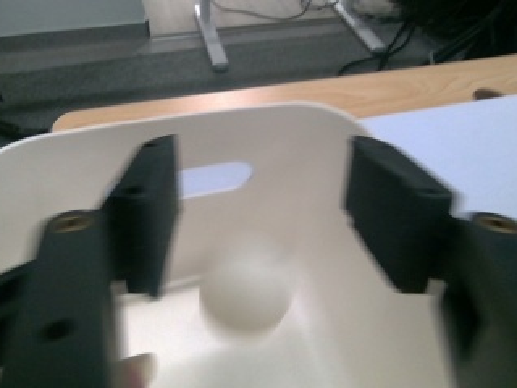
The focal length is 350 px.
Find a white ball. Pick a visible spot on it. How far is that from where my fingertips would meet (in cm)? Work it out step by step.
Where the fingertips would meet: at (255, 178), depth ≈ 10.8 cm
White ball: at (246, 285), depth ≈ 25.5 cm
Ahead = object depth - fingertip depth = 25.5 - 10.8 = 14.7 cm
Right of the fingertips ≈ 0.0 cm
Down from the fingertips ≈ 7.1 cm
Straight-line distance = √(ahead² + right² + down²) = √(14.7² + 0.0² + 7.1²) = 16.3 cm
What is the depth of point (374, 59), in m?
1.690
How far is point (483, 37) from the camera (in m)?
1.346
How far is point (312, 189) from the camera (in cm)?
21.8
